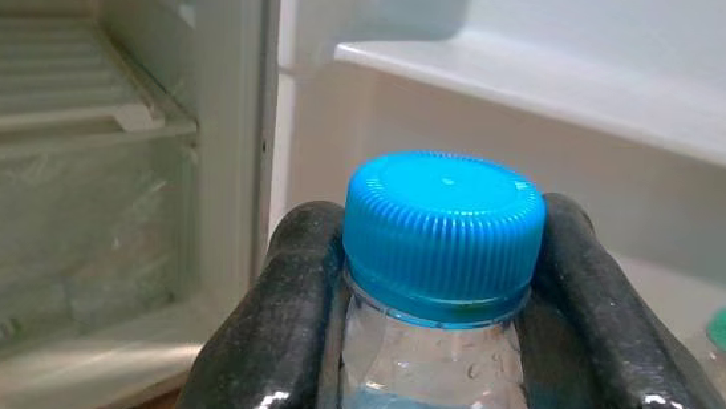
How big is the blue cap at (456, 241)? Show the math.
Physical span ~ 2.8 cm
Opposite edges: (344, 224), (537, 254)
Span in the image = sqrt((537 - 344)**2 + (254 - 224)**2) = 195 px
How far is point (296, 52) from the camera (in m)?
0.296
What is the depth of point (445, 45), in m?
0.325
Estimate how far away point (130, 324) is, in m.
0.594
